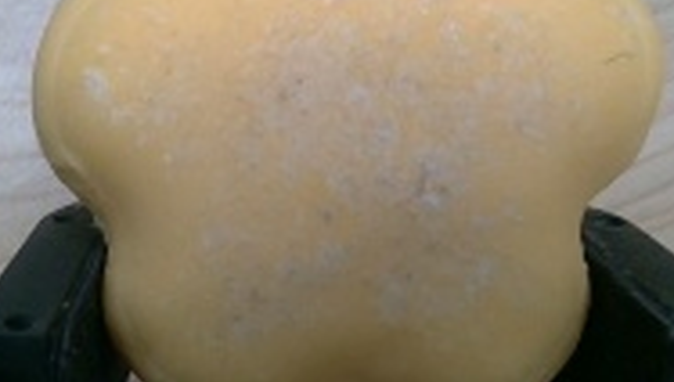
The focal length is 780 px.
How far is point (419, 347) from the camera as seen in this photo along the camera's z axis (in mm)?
80

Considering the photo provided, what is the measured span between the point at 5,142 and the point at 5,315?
6.1 cm

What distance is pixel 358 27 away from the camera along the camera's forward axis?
7.6 cm

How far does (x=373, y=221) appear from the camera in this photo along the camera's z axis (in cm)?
7.7

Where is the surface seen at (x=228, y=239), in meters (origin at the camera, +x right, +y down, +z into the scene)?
(-0.011, 0.005, 0.076)

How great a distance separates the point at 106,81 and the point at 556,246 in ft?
0.158

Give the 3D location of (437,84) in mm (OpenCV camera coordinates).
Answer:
(9, -10, 77)

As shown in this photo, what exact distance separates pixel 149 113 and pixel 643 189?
0.087 metres

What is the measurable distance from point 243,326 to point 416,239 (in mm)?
19

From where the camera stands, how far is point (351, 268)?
7.7cm

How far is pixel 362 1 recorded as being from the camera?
0.077 metres

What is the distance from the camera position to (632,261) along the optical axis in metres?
0.087

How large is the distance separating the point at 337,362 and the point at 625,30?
0.043 meters

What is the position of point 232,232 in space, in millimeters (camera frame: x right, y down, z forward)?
(-10, 4, 76)

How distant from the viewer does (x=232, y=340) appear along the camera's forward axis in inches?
3.02

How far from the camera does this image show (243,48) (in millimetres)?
76

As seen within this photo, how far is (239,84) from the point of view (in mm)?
75

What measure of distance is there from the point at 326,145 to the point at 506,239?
2.0 centimetres
